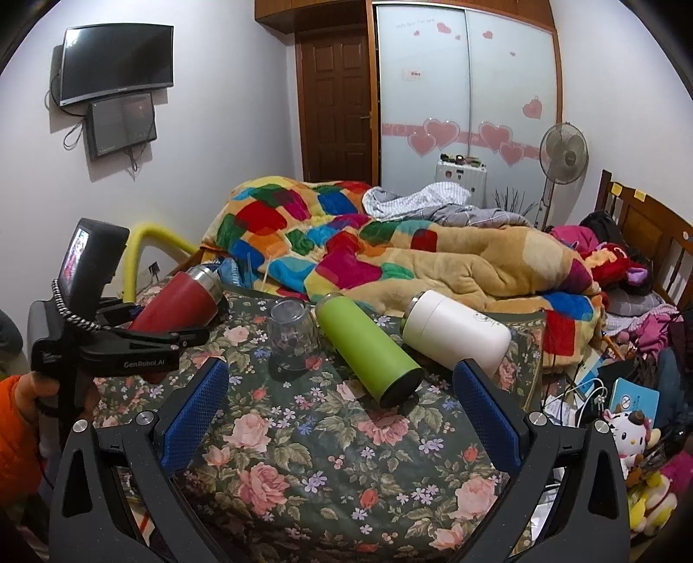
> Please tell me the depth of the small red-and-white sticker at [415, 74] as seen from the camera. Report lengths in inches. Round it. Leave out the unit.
60
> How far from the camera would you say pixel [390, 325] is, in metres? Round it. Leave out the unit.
0.42
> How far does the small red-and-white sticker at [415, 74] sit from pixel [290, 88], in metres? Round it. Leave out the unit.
1.47
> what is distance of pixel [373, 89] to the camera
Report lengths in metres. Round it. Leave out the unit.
1.66
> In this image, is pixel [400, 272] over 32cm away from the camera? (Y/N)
Y
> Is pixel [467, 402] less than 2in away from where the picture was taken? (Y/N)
N
